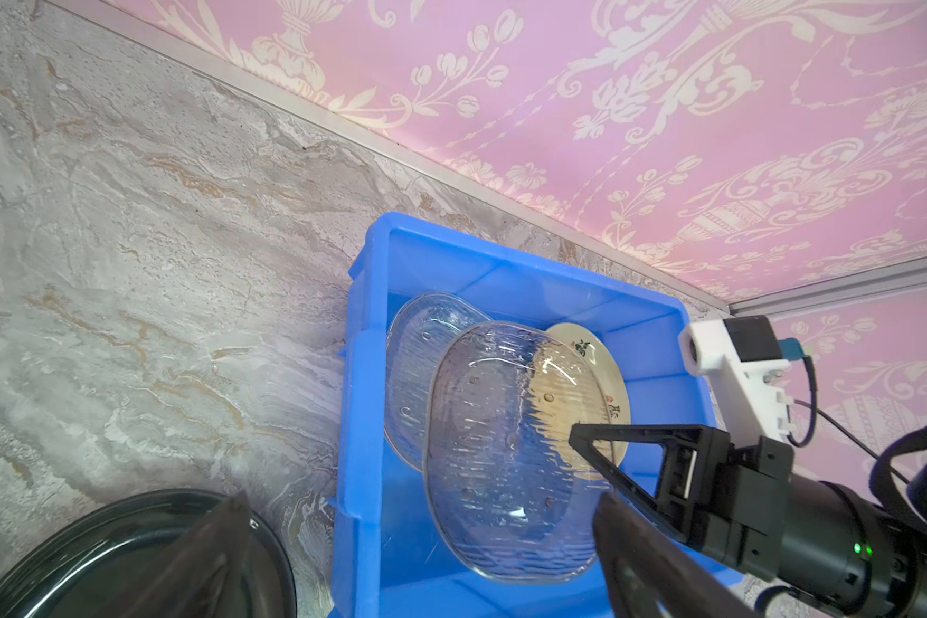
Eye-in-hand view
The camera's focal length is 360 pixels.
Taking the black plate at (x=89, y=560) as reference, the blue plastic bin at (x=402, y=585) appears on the right side in the photo.
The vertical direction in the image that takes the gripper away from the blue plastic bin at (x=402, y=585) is up.
